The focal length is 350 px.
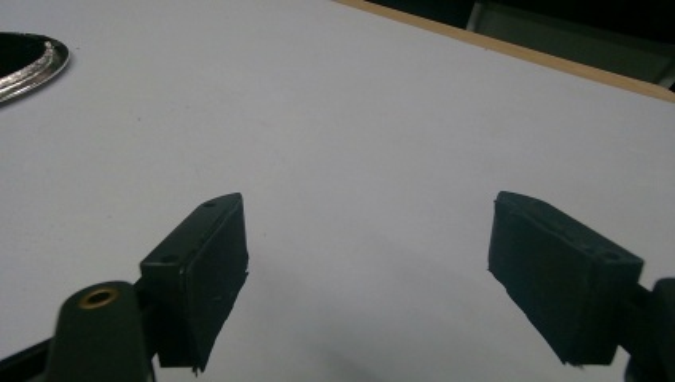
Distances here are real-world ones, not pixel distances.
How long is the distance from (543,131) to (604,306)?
0.250 metres

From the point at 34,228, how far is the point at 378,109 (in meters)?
0.220

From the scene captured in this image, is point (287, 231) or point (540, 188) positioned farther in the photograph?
point (540, 188)

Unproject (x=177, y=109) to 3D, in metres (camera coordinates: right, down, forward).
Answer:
(-0.110, -0.057, 0.239)

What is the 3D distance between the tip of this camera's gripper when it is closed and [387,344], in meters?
0.065

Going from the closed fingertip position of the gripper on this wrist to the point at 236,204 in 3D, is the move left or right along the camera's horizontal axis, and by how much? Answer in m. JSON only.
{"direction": "left", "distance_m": 0.035}

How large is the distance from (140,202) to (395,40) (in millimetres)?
300

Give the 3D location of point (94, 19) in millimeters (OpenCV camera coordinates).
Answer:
(-226, -160, 321)

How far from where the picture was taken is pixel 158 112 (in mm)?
234

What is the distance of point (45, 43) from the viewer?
261 millimetres

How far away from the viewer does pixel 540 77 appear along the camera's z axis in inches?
13.68

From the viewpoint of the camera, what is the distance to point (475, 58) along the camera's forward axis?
1.187 ft

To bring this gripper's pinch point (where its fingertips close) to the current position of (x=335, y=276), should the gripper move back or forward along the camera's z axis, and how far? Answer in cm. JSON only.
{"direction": "forward", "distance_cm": 4.9}

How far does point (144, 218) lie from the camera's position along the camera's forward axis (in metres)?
0.172

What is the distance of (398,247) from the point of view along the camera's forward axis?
17.8 cm

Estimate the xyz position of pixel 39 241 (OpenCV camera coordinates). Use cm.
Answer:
(-13.6, 2.3, 15.6)

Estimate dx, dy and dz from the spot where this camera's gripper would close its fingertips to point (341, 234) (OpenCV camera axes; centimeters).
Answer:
(-0.6, 1.6, 6.6)

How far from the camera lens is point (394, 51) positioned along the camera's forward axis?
0.347m

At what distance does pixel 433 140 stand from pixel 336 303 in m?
0.145

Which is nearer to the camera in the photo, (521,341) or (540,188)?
(521,341)

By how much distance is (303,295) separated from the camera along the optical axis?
15.3 centimetres

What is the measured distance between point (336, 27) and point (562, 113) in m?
0.236

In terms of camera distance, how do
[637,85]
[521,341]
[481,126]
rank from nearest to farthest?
[521,341], [481,126], [637,85]

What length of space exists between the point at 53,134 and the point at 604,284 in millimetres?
268

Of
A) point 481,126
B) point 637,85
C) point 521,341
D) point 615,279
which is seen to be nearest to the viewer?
point 615,279

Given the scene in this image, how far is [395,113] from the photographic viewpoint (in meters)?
0.266

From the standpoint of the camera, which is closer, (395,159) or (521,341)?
(521,341)
